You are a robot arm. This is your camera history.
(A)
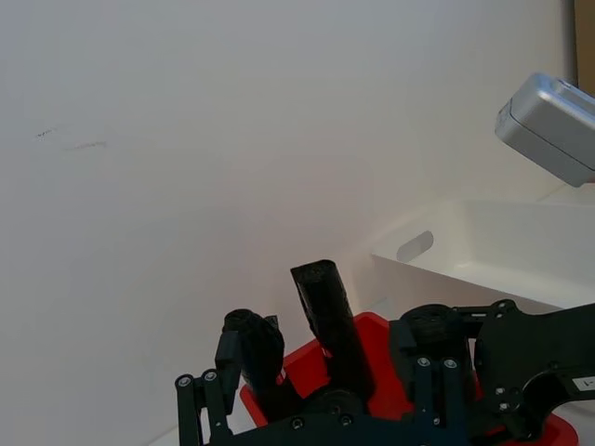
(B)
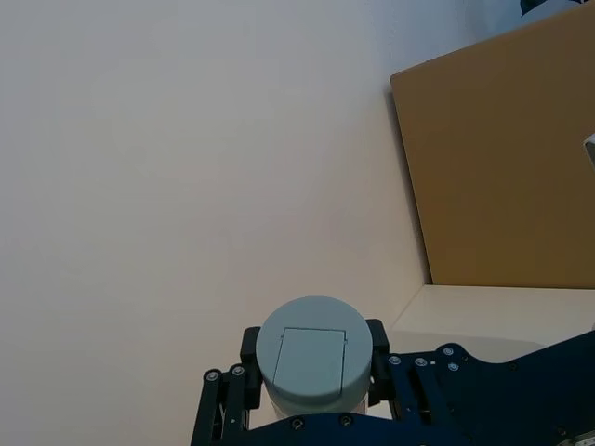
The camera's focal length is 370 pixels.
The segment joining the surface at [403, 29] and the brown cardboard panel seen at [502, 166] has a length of 48.6 centimeters.
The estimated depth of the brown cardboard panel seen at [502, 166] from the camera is 77.2 centimeters.
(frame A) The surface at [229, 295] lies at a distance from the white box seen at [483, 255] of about 39.0 centimeters.
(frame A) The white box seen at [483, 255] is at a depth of 56.5 centimeters.
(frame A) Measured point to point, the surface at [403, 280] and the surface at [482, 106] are 38.3 centimeters apart.
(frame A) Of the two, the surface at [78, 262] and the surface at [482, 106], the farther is the surface at [482, 106].
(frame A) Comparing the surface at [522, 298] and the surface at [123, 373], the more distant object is the surface at [123, 373].
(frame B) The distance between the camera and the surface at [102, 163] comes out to 37.0 centimeters.
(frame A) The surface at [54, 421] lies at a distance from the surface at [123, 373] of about 7.9 centimeters.
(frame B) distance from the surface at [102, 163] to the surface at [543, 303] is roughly 83.4 centimeters
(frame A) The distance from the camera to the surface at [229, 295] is 46.8 centimeters.
